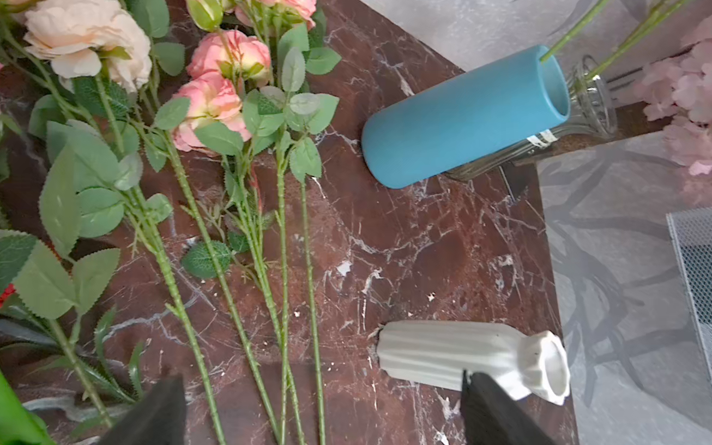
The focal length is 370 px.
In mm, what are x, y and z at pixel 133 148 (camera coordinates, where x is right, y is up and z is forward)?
(-180, 57, 278)

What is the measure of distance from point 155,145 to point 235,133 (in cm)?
6.6

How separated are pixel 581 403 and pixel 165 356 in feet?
2.734

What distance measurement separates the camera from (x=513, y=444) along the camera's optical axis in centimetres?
7.6

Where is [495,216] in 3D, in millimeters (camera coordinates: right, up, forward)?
(249, 14, 688)

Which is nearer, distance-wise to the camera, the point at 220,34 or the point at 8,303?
the point at 8,303

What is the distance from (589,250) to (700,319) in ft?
0.782

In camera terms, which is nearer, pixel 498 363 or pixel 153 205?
pixel 153 205

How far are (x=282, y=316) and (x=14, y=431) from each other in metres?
0.193

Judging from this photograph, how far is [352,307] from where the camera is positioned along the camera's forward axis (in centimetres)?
42.7

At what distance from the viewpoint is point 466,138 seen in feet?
1.256

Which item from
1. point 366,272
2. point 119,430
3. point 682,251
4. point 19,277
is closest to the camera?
point 119,430

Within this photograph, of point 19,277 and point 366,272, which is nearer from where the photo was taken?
point 19,277

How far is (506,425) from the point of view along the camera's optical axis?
8.0 cm

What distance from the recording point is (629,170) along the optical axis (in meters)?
0.797

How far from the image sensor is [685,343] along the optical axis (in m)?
0.716

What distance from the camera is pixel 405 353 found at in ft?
1.355

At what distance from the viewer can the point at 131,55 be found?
247 millimetres

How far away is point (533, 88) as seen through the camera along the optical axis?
1.079ft

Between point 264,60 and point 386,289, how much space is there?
0.288 metres

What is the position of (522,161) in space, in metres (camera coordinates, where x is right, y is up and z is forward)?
(0.323, 0.117, 0.744)

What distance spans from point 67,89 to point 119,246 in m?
0.114

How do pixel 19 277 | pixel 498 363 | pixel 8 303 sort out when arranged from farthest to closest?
pixel 498 363, pixel 8 303, pixel 19 277
